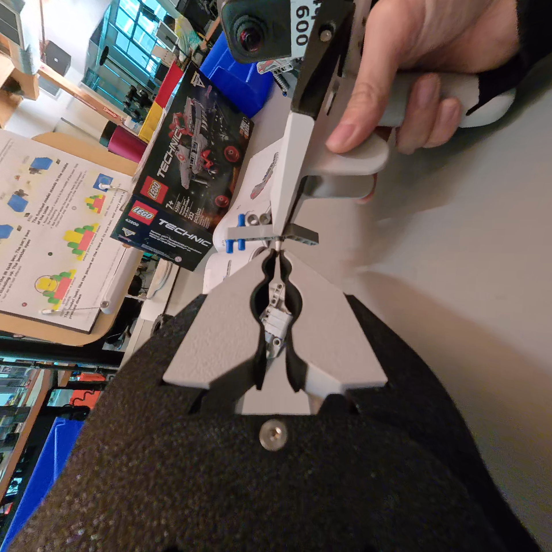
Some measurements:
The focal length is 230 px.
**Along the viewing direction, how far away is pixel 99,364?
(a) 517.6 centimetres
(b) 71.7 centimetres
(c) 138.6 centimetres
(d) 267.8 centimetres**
b

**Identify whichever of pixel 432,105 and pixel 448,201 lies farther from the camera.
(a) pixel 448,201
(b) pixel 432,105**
a

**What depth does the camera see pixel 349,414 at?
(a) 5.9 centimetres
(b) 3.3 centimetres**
a

